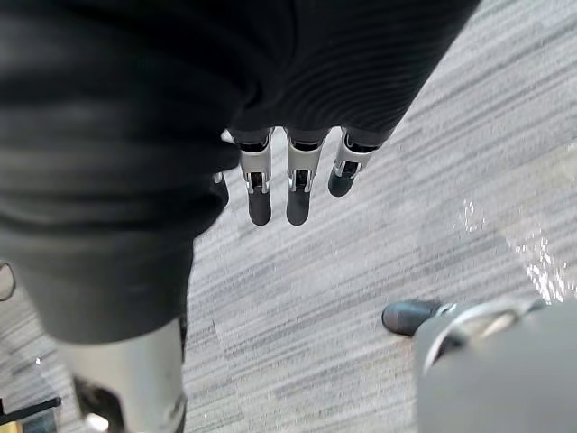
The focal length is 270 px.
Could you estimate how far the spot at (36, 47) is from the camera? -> approx. 3.4 cm
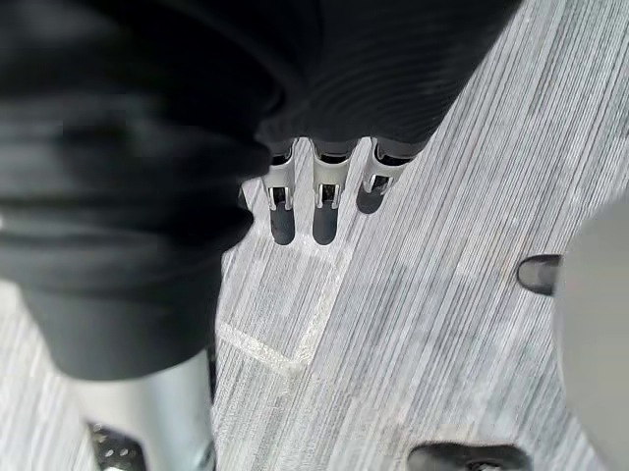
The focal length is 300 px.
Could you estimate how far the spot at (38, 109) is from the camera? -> approx. 3.6 cm
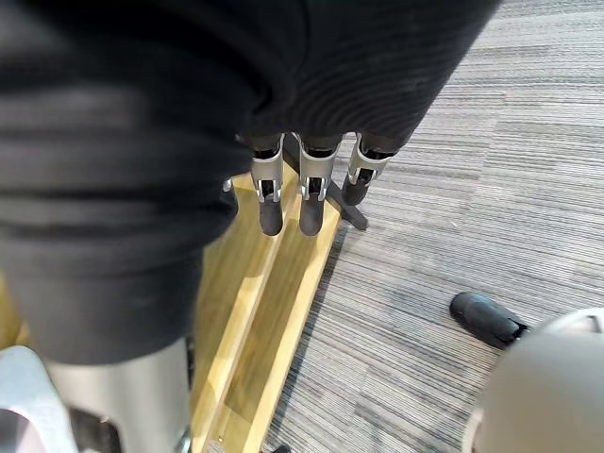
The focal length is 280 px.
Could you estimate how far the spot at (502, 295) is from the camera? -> approx. 47.5 cm
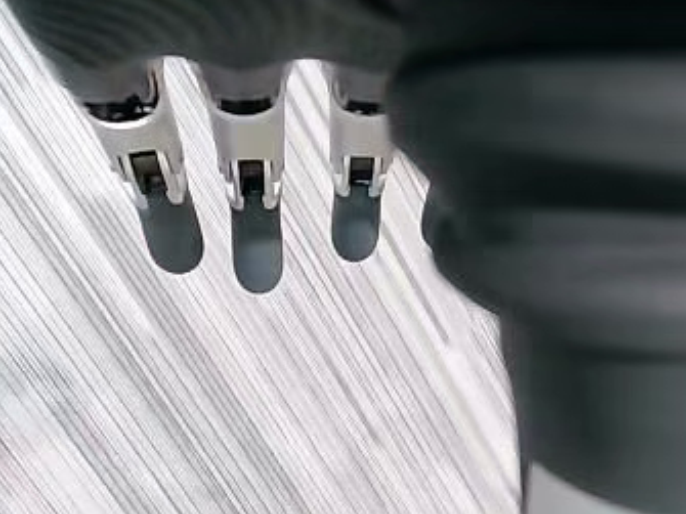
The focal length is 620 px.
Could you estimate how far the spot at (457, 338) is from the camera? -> approx. 78.7 cm
